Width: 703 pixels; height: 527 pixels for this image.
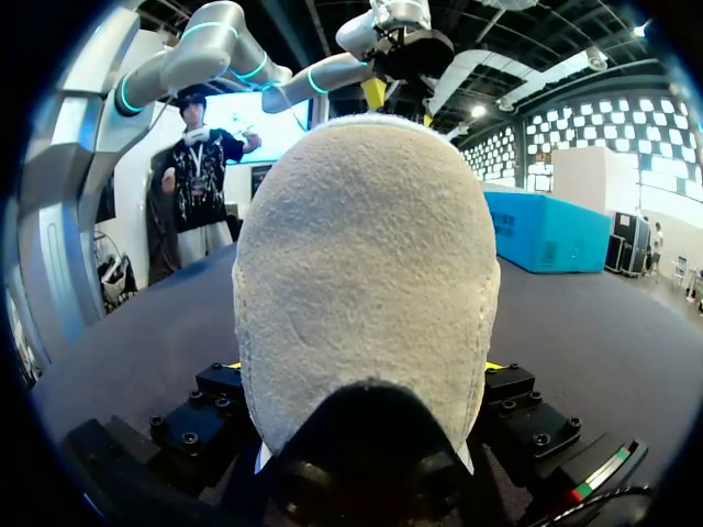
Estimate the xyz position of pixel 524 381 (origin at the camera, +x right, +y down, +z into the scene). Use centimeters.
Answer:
(5.7, 4.1, 6.3)

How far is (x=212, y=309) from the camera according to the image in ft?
0.682

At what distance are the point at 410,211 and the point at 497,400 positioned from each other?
0.071m

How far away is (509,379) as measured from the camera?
6.6cm

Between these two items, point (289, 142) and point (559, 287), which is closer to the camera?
point (559, 287)

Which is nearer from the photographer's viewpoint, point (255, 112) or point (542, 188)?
point (255, 112)

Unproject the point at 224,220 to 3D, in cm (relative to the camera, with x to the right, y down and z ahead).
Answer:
(-98.1, -34.5, 135.3)

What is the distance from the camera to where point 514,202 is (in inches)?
14.91

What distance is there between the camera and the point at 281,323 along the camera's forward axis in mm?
48

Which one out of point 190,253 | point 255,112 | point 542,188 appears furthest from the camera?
point 542,188

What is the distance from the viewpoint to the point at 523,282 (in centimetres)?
29.8

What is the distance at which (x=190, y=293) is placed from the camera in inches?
9.35

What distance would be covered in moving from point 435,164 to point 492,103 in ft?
19.921

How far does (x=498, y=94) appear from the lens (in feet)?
10.884

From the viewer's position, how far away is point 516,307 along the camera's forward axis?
0.224 m

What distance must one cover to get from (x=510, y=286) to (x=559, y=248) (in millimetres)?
172

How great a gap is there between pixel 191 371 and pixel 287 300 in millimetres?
145

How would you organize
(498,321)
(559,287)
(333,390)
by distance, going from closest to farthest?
(333,390), (498,321), (559,287)

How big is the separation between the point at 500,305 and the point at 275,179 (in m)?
0.259

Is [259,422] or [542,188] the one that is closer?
[259,422]

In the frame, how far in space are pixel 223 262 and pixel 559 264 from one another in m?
0.638

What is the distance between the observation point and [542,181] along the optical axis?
13.204ft

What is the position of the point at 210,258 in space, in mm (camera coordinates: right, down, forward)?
(-322, -24, 398)
